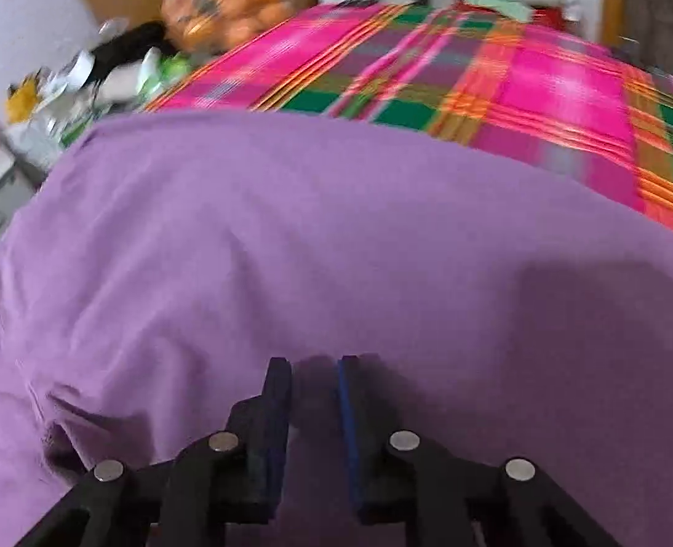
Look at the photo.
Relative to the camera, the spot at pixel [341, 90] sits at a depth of 258 mm.
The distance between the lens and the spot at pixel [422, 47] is 285 mm.
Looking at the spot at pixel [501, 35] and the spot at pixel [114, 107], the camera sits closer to the spot at pixel [501, 35].
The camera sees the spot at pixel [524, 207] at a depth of 156 mm.
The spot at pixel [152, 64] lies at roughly 602 mm from the camera.
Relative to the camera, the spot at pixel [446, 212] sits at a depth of 162 mm.
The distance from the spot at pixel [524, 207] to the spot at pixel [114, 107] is 868 mm.
